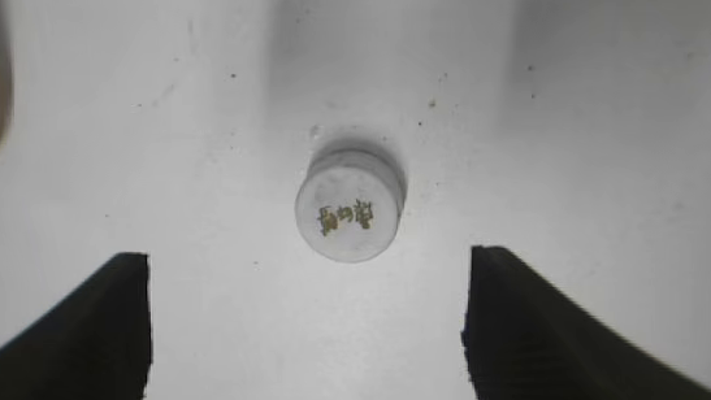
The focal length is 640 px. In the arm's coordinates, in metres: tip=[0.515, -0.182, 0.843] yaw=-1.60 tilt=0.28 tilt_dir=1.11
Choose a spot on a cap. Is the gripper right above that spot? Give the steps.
Cap: pixel (349, 211)
Spot straight below the gripper: (358, 198)
Offset right in the image ~ -0.002 m
Offset up in the image ~ -0.003 m
Image right, in the arm's axes = (cos(yaw), sin(yaw)) = (cos(-1.60), sin(-1.60)) = (-0.029, -1.000)
Image up, in the arm's axes = (-sin(yaw), cos(yaw)) = (1.000, -0.029)
Move = offset right * image right + offset up * image up = -0.002 * (-0.029, -1.000) + (-0.003) * (1.000, -0.029) = (-0.003, 0.002) m
New position = tip + move = (0.515, -0.182) + (-0.003, 0.002) = (0.512, -0.180) m
Distance to move = sqrt((-0.003)**2 + 0.002**2) = 0.004 m
Lined up (within 0.02 m)? 0.004 < 0.02, so yes
